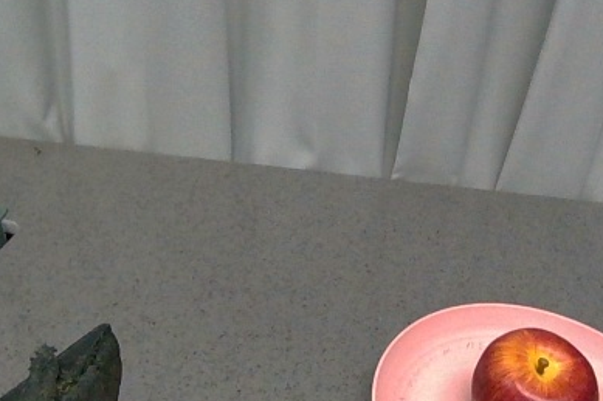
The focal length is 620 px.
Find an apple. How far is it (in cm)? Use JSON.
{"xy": [535, 387], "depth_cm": 38.7}
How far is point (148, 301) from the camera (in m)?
0.55
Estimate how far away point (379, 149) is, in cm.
74.2
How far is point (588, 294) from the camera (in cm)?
59.2
